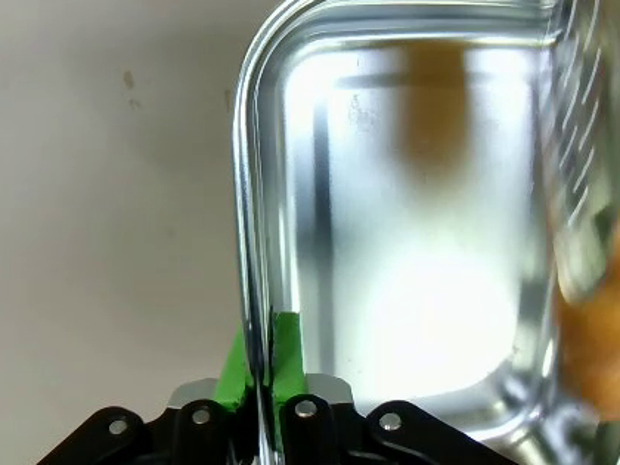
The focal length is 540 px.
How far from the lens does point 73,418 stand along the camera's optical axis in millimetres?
321

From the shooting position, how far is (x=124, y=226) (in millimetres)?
300

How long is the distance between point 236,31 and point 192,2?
0.031 metres

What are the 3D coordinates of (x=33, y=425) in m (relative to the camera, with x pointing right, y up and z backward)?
(-0.185, -0.136, -0.317)

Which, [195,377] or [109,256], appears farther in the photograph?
[195,377]

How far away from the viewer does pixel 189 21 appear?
0.919 feet

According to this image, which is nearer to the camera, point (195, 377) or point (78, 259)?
point (78, 259)

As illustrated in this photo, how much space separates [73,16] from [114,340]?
0.197 m

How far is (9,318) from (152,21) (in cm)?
20.2

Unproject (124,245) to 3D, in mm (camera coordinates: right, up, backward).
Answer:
(-108, -9, -302)

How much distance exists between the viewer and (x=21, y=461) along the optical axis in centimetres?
32.2

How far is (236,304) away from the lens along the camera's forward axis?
32.7cm

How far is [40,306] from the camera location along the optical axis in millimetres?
299

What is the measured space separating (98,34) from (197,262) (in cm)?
14.5

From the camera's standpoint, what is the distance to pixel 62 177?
28.4 cm

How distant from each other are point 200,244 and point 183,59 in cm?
10.8

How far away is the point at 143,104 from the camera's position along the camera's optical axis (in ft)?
0.936

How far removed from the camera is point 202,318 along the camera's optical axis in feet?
1.063

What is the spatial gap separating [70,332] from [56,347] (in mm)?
15

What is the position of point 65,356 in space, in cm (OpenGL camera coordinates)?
(-15.3, -8.1, -31.0)
